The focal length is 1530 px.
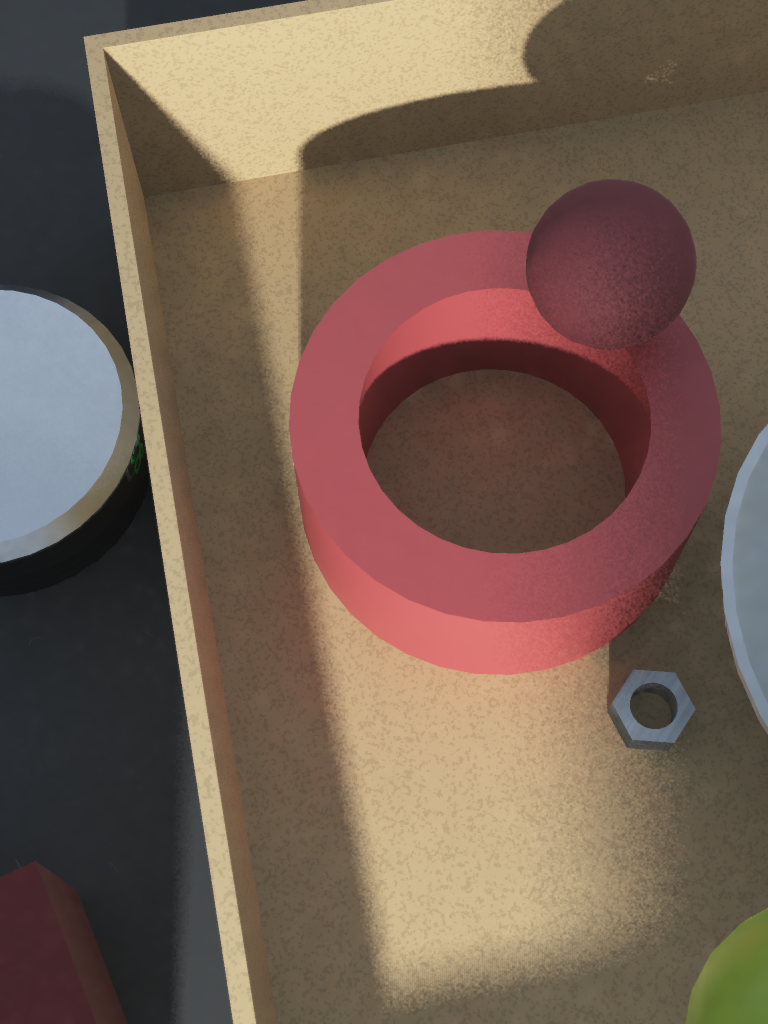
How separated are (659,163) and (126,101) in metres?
0.167

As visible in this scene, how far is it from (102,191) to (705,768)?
25.5 centimetres

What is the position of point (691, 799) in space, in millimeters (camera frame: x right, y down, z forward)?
(82, 77, 409)

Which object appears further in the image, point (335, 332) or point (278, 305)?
point (278, 305)

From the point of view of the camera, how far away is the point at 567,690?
0.420m

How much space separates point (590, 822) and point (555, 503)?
0.300ft

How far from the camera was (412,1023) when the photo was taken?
1.276 ft

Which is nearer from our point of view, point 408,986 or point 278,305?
point 408,986

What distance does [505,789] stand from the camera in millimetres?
411

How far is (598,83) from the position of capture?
0.471 metres

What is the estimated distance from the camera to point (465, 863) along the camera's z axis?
403 mm

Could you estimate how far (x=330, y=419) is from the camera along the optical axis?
1.306ft

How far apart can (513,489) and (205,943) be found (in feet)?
0.498

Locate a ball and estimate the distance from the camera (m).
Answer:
(611,264), 0.369 m

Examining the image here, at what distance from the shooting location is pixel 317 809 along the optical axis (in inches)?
16.10

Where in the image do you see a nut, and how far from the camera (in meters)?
(661,688), 0.413 meters

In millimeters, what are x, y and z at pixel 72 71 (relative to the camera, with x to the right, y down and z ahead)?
(-102, -144, 501)

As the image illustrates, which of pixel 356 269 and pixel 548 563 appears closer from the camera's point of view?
pixel 548 563

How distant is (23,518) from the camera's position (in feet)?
1.332
